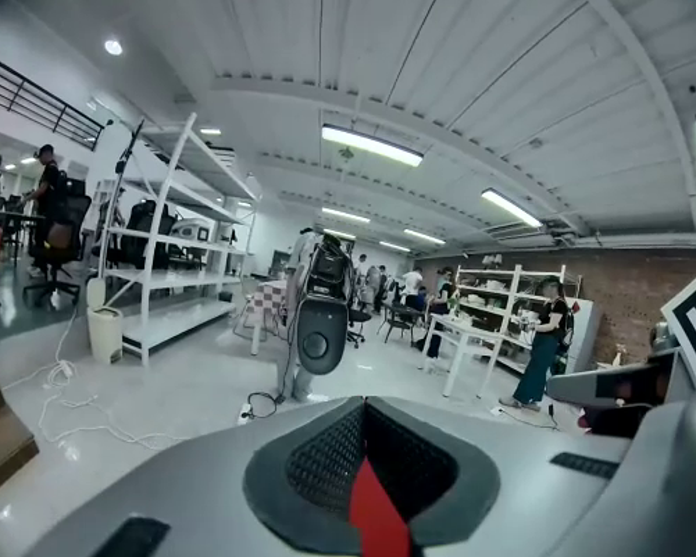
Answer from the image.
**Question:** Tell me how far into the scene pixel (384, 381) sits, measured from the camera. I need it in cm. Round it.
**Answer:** Roughly 197 cm.

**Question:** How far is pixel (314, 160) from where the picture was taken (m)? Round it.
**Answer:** Roughly 3.41 m.

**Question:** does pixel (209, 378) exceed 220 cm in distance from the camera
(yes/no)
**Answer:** No.

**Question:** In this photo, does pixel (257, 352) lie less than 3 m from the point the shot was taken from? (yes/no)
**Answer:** Yes.

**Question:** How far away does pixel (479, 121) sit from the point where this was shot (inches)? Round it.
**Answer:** Roughly 64 in.

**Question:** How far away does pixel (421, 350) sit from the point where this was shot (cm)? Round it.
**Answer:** Roughly 329 cm.

